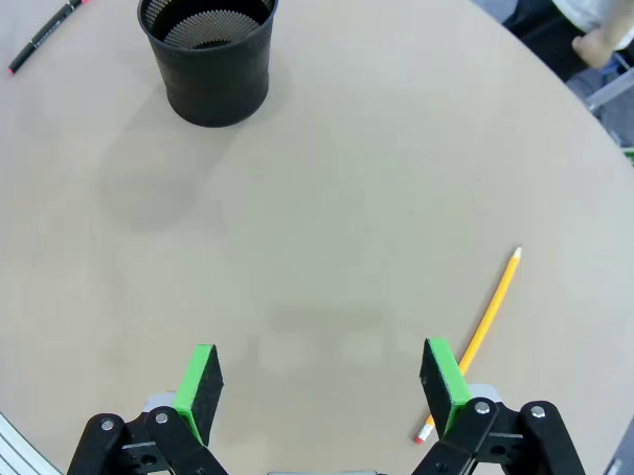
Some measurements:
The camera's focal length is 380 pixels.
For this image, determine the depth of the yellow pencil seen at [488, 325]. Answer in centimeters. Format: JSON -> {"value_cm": 27.6}
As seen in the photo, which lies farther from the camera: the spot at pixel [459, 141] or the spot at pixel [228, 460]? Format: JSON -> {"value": "spot at pixel [459, 141]"}
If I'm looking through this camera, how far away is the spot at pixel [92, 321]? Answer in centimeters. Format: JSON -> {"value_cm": 23.7}
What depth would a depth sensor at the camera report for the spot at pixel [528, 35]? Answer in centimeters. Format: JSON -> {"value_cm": 67.3}
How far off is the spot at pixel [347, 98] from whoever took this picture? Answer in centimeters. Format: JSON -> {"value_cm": 29.5}
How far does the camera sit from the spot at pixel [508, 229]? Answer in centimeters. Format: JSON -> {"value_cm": 30.0}
